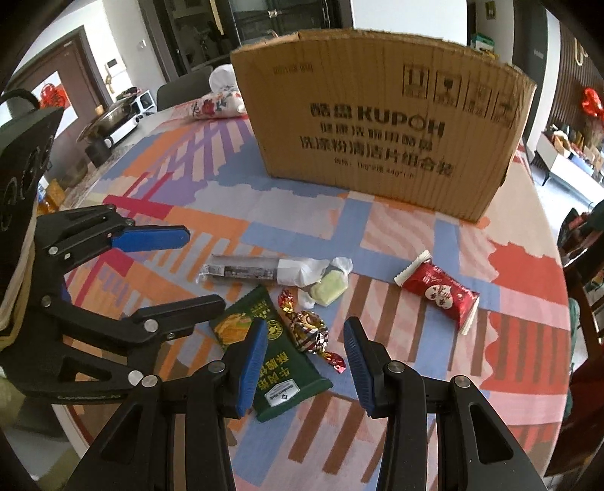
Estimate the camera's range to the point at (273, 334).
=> ~15cm.
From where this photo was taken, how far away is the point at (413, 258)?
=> ~17cm.
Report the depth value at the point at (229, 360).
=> ~8cm.
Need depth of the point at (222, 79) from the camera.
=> ~38cm.
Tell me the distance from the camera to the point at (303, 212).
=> ~22cm.
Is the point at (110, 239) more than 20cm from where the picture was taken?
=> No.
